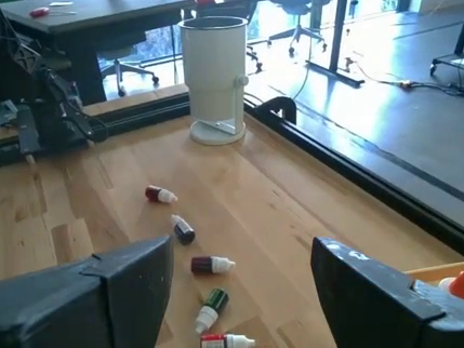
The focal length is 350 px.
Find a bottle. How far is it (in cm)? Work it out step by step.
Pixel: (221, 345)
Edge pixels: (200, 345), (254, 345)
Span in pixels = 254 - 200 = 54 px
True span ~ 4.8 cm
Distance from the camera = focal length * true span / span in pixels = 350 * 4.8 / 54 = 31.1 cm
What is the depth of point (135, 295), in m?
0.072
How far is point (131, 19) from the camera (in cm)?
95.0
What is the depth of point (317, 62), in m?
3.387
